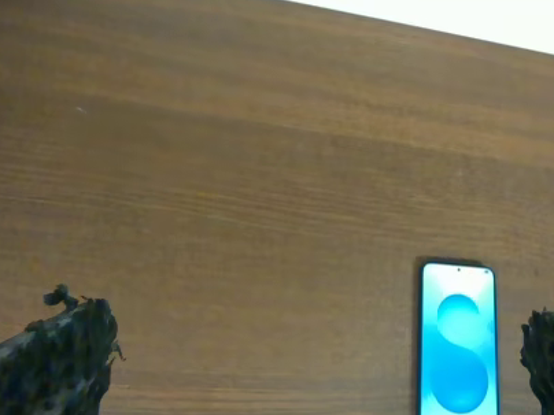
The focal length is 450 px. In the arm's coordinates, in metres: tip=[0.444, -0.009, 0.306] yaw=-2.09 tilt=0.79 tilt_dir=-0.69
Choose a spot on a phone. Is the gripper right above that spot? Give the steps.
Phone: at (457, 367)
Spot straight below the gripper: (262, 324)
Offset right in the picture: about 0.180 m
Offset up in the picture: about -0.037 m
Picture right, in the arm's axes = (cos(yaw), sin(yaw)) = (cos(-2.09), sin(-2.09)) = (-0.496, -0.868)
Picture up, in the arm's axes = (-sin(yaw), cos(yaw)) = (0.868, -0.496)
Move = offset right * picture right + offset up * picture up = 0.180 * (-0.496, -0.868) + (-0.037) * (0.868, -0.496) = (-0.121, -0.138) m
New position = tip + move = (0.444, -0.009) + (-0.121, -0.138) = (0.323, -0.147) m
Distance to move = sqrt((-0.121)^2 + (-0.138)^2) = 0.184 m
Lined up (within 0.02 m)? 0.184 >= 0.02, so no
